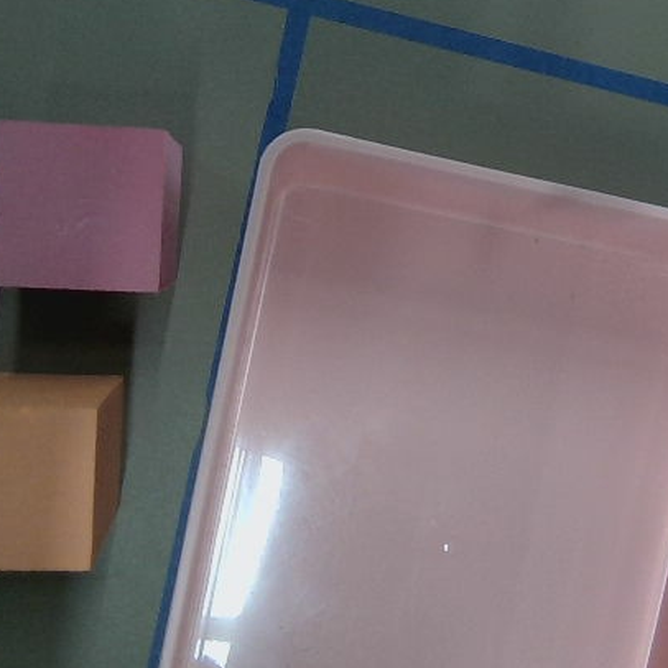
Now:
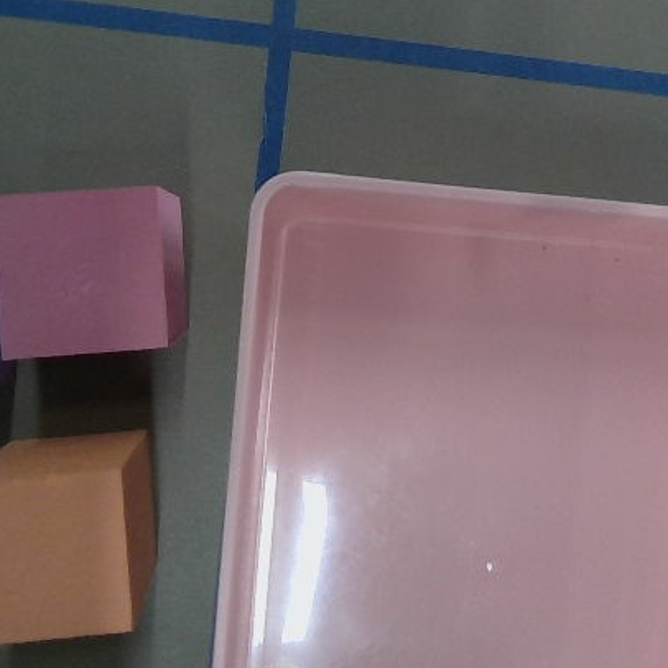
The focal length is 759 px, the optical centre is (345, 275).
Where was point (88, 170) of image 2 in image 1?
[92, 109]
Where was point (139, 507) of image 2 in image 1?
[108, 450]
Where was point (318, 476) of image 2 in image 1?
[289, 441]
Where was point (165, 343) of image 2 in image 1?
[155, 287]
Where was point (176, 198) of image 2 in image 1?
[179, 147]
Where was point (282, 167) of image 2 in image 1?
[291, 126]
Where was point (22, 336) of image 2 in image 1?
[12, 263]
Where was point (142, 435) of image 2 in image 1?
[118, 380]
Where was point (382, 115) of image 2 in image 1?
[393, 91]
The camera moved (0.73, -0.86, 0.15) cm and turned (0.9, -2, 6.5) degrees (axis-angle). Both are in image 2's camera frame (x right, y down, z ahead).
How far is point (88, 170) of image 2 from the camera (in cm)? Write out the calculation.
Same point in image 1: (92, 109)
Lens distortion: small
Corrected for the turn = (92, 109) rotated by (-0.9, 2, -6.5) degrees = (106, 151)
Parallax in y = 151 - 170 = -19 px
Pixels from centre = 151 - 275 = -124 px
Depth = (focal length × move down - pixels from centre × move ahead) / parallax = (759 × (-0.86) - (-124) × 0.15) / (-19) = (-652.74 - (-18.6)) / (-19) = -634.14 / (-19) = 33.4 cm
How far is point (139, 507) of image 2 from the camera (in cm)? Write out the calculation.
Same point in image 1: (108, 450)
Lens distortion: small
Corrected for the turn = (108, 450) rotated by (-0.9, 2, -6.5) degrees = (158, 485)
Parallax in y = 485 - 507 = -22 px
Pixels from centre = 485 - 275 = 210 px
Depth = (focal length × move down - pixels from centre × move ahead) / parallax = (759 × (-0.86) - 210 × 0.15) / (-22) = (-652.74 - 31.5) / (-22) = -684.24 / (-22) = 31.1 cm
